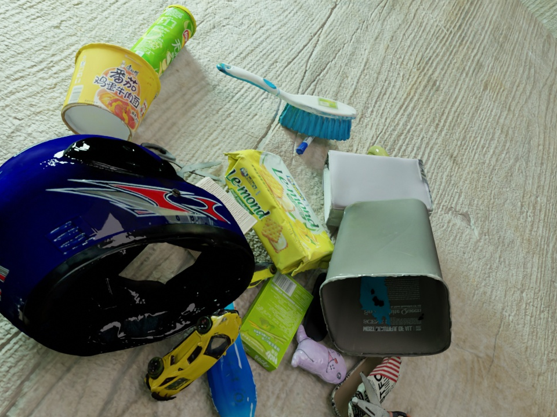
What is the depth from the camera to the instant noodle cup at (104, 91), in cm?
82.7
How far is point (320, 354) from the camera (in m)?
0.855
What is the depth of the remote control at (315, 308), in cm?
94.0
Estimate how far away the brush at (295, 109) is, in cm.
107.9
